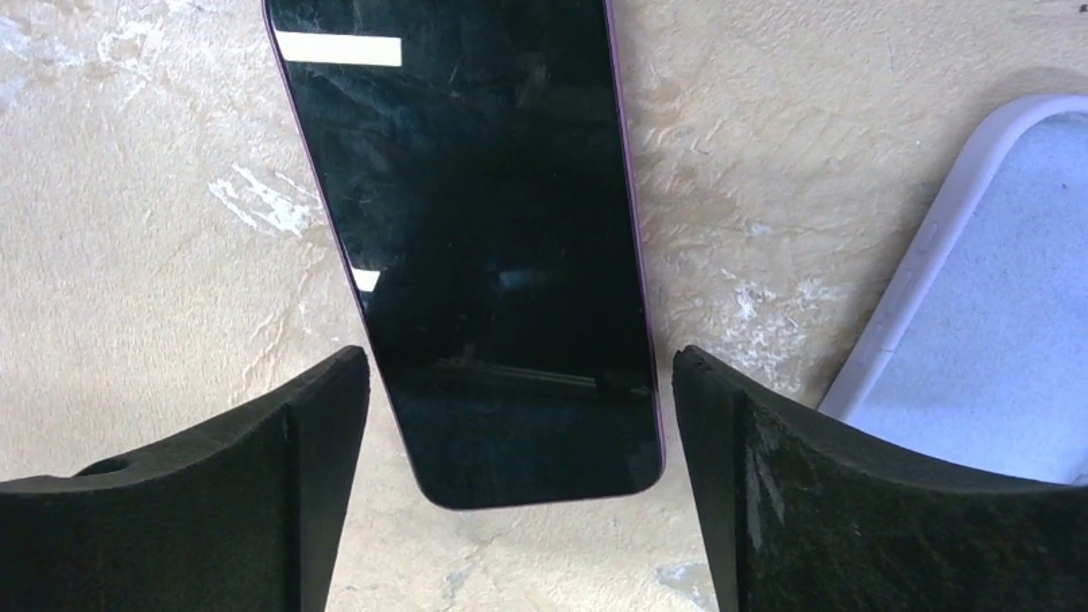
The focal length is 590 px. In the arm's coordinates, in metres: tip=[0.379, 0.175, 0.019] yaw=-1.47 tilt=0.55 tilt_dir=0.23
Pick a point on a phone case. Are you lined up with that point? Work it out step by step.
Phone case: at (963, 376)
Spot straight below the gripper: (521, 357)
Offset right in the picture: about 0.115 m
Offset up in the picture: about -0.006 m
Picture right, in the arm's axes = (cos(yaw), sin(yaw)) = (cos(-1.47), sin(-1.47)) = (0.101, -0.995)
Picture up, in the arm's axes = (-sin(yaw), cos(yaw)) = (0.995, 0.101)
Move = offset right * picture right + offset up * picture up = 0.115 * (0.101, -0.995) + (-0.006) * (0.995, 0.101) = (0.006, -0.115) m
Target = tip + move = (0.379, 0.175) + (0.006, -0.115) = (0.385, 0.060) m
Distance to move = sqrt(0.006^2 + (-0.115)^2) = 0.115 m
Lined up (within 0.02 m)? 0.115 >= 0.02, so no
